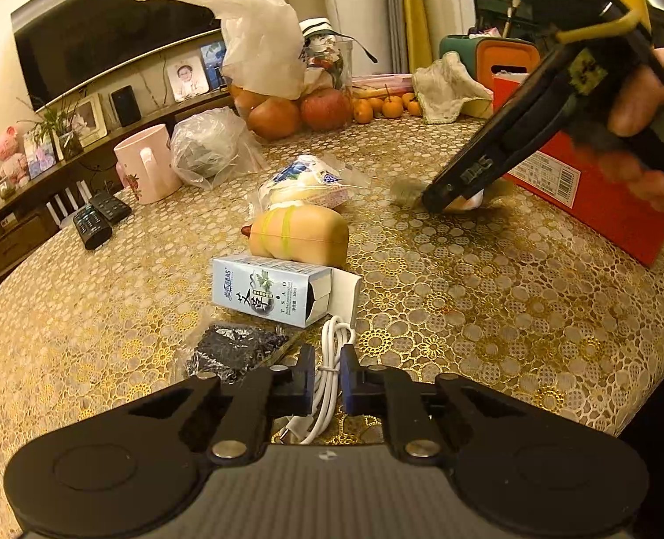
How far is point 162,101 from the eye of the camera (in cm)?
146.0

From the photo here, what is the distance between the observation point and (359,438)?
139 millimetres

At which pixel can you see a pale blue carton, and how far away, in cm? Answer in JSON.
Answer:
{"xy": [273, 295], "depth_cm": 18.2}

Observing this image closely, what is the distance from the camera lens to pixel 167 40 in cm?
122.5

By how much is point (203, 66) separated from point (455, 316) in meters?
1.86

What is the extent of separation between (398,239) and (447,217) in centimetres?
5.3

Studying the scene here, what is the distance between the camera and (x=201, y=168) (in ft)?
1.25

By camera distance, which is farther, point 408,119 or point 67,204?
point 67,204

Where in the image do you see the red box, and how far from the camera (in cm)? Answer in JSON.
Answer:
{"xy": [594, 196], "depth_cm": 21.1}

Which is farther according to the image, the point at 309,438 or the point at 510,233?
the point at 510,233

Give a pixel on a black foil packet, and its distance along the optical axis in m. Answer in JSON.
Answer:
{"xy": [235, 348], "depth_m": 0.171}

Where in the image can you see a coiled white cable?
(326,390)

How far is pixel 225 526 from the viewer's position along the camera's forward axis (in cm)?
3.8

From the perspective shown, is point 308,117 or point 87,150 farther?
point 87,150

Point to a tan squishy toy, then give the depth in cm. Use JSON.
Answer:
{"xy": [301, 238], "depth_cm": 20.5}

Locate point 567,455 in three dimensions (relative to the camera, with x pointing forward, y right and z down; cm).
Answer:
(4.7, 4.9, 3.8)

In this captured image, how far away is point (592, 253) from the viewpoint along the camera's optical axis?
0.20 m

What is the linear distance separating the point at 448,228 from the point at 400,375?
0.19 m

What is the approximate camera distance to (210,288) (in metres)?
0.24

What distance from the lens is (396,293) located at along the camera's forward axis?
20.9 cm

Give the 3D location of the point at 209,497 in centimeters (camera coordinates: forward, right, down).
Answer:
(4.4, -2.1, 3.9)

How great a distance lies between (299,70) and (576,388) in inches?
19.19
